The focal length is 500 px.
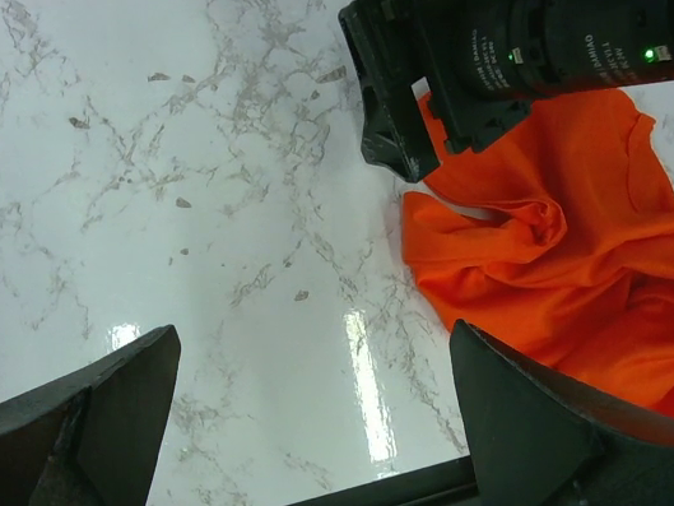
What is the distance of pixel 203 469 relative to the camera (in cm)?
32.1

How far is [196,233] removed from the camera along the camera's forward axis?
13.46 inches

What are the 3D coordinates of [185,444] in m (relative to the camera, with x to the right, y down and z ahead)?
(-0.101, 0.127, 0.321)

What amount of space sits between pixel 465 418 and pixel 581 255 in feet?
0.832

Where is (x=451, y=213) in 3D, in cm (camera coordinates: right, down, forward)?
(8.1, -2.8, 35.7)

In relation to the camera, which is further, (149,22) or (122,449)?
(149,22)

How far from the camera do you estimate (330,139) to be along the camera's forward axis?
37.5 cm

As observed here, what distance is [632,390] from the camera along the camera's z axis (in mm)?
342

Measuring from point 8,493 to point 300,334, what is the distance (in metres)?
0.286

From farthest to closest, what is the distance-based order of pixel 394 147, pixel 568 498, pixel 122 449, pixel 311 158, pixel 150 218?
pixel 311 158 > pixel 150 218 > pixel 394 147 > pixel 122 449 > pixel 568 498

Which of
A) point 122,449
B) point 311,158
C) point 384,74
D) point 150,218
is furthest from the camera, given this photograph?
point 311,158

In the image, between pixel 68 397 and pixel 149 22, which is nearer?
pixel 68 397

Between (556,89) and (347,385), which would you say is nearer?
(556,89)

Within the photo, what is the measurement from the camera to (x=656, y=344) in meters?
0.334

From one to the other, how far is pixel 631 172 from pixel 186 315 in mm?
354

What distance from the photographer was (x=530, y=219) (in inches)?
13.94

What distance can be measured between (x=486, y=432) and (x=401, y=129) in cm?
19.2

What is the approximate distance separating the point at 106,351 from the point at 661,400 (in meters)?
0.385

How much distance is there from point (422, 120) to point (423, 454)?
23.4 cm

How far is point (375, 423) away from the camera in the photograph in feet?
1.160

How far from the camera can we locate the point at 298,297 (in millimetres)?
353

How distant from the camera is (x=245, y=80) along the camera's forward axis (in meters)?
0.365

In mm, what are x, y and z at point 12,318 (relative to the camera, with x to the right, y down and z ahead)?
(-207, 41, 306)
